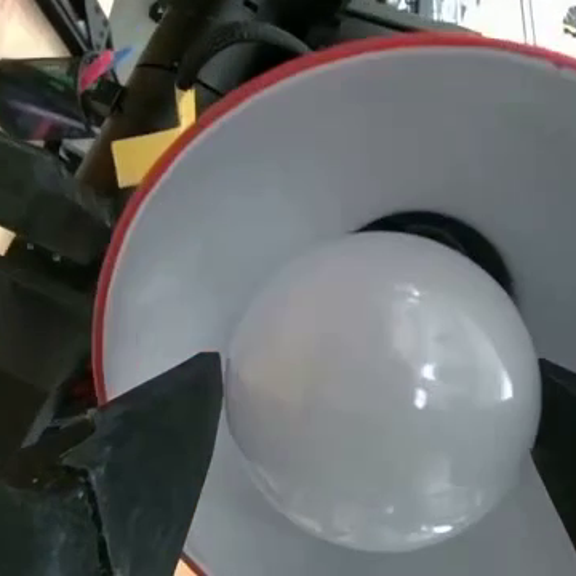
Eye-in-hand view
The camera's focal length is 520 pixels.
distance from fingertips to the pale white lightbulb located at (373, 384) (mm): 28
